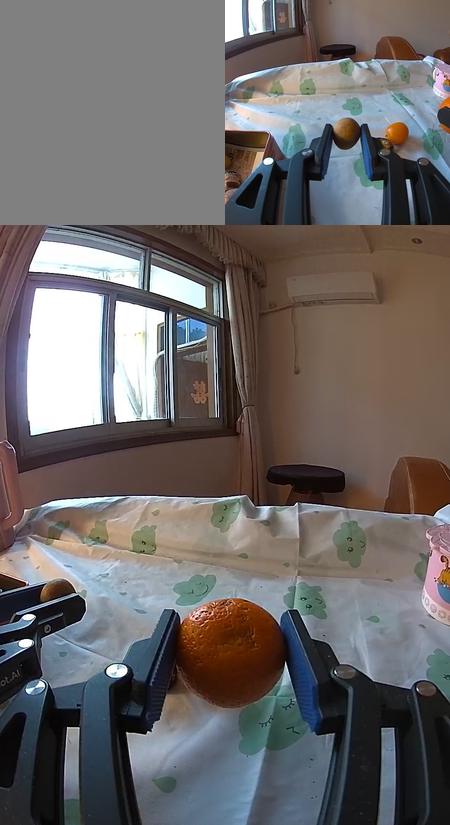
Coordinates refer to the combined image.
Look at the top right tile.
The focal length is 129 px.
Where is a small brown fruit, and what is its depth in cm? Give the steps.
Pixel: (346, 133)
Opposite edges: (332, 133), (360, 133)
Size in the image = 360 - 332 = 28 px
True size ≈ 2.4 cm
Distance = focal length * true size / size in the image = 129 * 2.4 / 28 = 11.1 cm
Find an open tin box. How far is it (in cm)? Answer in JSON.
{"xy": [244, 135], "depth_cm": 15.1}
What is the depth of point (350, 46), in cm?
201.4
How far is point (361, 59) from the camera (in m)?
2.434
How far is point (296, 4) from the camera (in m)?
1.677
